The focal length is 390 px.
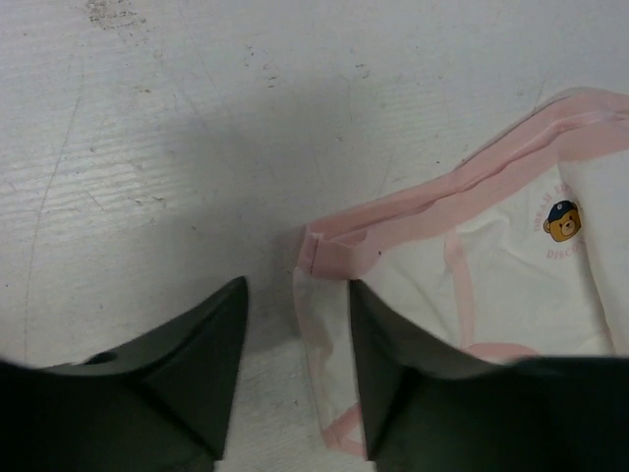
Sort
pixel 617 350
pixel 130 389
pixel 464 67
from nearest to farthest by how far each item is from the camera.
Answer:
pixel 130 389
pixel 464 67
pixel 617 350

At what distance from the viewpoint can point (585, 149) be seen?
19.5 cm

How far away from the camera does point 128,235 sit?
0.479 ft

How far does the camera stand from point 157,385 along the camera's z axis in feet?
0.21

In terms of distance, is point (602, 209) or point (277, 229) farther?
point (602, 209)

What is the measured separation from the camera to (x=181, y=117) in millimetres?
144

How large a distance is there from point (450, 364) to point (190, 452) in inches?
2.27

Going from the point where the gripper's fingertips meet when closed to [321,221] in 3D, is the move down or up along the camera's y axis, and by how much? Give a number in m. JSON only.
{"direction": "up", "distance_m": 0.025}

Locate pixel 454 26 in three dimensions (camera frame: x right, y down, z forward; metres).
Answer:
(0.062, -0.093, 0.166)

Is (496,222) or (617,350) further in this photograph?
(617,350)

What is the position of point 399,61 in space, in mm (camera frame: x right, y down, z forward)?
(37, -75, 162)

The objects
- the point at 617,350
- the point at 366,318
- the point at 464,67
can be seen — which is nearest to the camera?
the point at 366,318

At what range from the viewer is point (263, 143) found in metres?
0.15

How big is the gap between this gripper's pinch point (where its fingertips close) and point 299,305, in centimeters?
2.3

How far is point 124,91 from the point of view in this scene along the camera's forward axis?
13.7cm

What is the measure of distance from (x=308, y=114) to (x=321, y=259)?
0.06 m

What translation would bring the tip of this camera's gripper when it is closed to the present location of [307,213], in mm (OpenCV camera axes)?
(3, -28, 14)

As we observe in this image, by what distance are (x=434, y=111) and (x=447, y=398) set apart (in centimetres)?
15.1

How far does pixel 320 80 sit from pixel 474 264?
113 mm

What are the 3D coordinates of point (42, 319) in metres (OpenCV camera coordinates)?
(-0.101, 0.029, 0.143)

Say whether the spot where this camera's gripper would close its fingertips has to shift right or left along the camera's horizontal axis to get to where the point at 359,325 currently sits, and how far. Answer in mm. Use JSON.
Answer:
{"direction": "right", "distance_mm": 20}

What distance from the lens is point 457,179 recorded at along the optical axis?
7.03 inches

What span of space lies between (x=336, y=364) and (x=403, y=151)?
10.1 centimetres

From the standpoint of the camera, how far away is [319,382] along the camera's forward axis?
0.18 metres

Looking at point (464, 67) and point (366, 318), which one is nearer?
point (366, 318)

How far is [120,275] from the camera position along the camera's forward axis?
0.484ft
